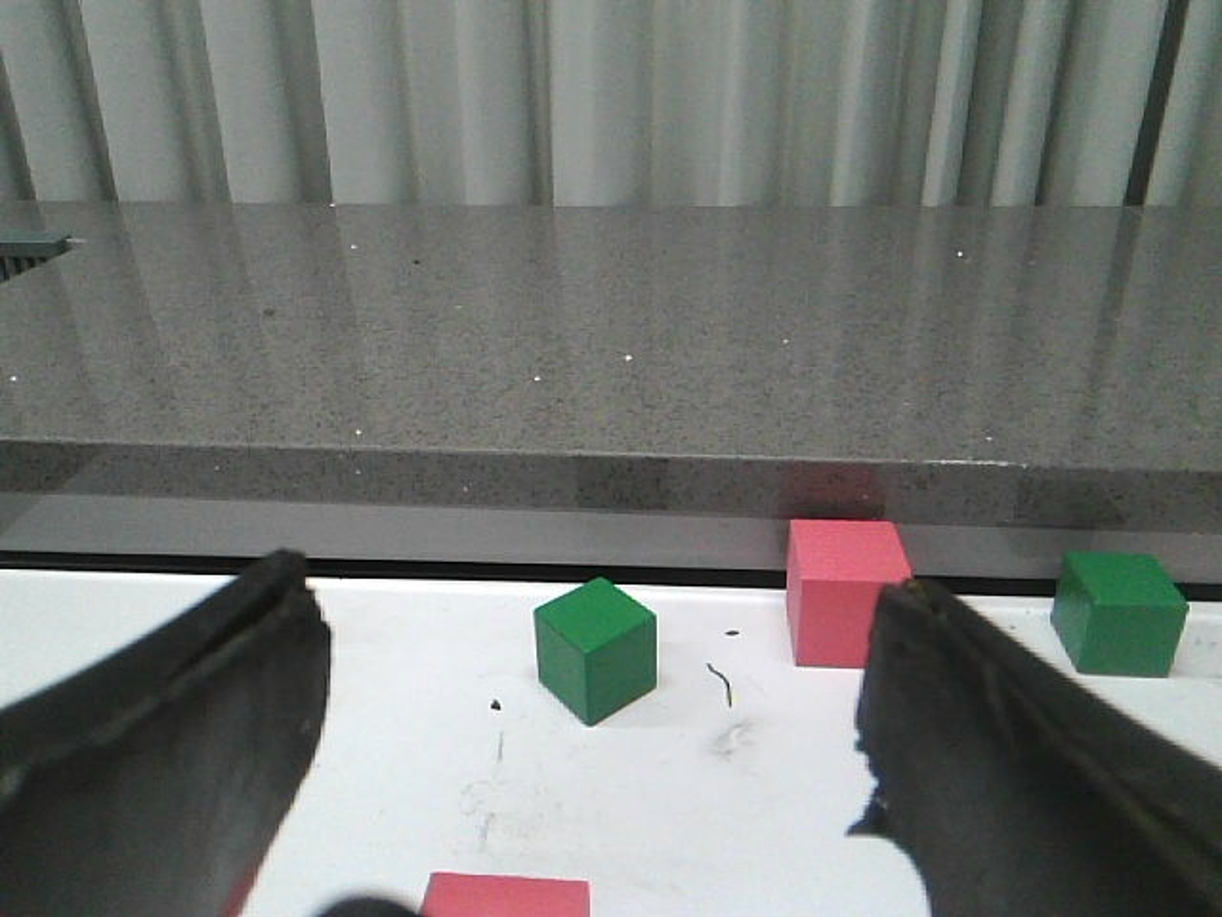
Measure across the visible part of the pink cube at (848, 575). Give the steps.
True span: about 8.2 cm
Opposite edges: (848, 520), (848, 665)
Apparent span = 665 - 520 = 145 px
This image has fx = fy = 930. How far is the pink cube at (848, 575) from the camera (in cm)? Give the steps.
Distance = focal length * true span / apparent span = 930 * 8.2 / 145 = 52.6 cm
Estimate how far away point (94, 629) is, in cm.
57.3
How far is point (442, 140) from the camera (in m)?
1.157
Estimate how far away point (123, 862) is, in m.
0.073
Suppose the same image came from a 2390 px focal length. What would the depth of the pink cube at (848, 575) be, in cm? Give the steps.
Distance = focal length * true span / apparent span = 2390 * 8.2 / 145 = 135.2 cm
